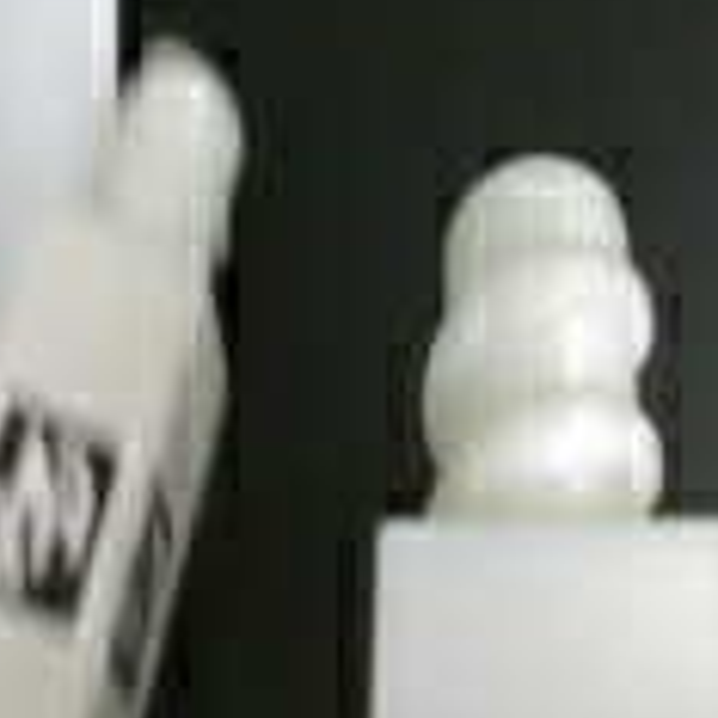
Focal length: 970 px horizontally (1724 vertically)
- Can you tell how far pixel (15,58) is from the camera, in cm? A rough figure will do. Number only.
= 22
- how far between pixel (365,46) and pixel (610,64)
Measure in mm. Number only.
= 57
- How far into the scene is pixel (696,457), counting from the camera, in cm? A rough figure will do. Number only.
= 20
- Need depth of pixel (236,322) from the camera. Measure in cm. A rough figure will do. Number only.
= 20
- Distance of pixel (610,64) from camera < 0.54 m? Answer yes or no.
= Yes.
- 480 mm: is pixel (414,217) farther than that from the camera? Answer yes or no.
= No.
